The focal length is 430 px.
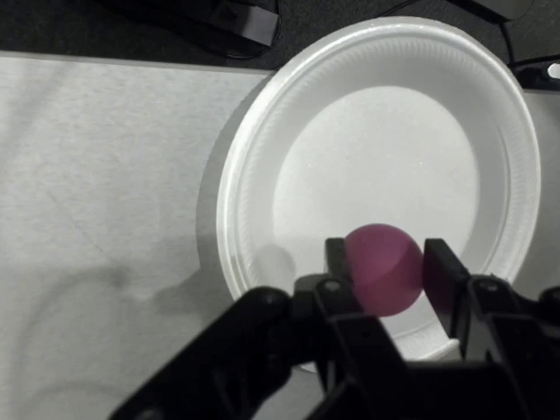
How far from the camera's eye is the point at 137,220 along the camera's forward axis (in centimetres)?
24.3

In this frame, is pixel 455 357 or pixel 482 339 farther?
pixel 455 357

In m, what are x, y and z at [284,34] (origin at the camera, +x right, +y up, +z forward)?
(0.011, 0.416, 1.016)

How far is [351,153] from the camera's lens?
268 mm

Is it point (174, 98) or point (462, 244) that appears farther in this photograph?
point (462, 244)

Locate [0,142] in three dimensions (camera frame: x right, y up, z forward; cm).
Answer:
(-13.6, 3.3, 21.6)

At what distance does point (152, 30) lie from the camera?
37.31 inches

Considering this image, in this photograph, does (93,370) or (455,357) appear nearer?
(93,370)

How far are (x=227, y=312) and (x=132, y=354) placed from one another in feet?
0.561

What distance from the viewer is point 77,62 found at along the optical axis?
21.9 cm

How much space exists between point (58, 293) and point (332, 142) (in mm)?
177

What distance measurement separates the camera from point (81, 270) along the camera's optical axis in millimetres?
239

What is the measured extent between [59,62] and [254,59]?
84.1 centimetres

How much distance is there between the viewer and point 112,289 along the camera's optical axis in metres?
0.246

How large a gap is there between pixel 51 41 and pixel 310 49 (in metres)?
0.868

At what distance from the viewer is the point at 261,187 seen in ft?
0.814

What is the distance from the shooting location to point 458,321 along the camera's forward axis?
0.129 metres

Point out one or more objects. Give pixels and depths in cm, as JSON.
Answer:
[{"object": "pink ball", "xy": [384, 270], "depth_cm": 17.8}, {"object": "plate", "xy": [378, 170], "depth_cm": 27.5}]
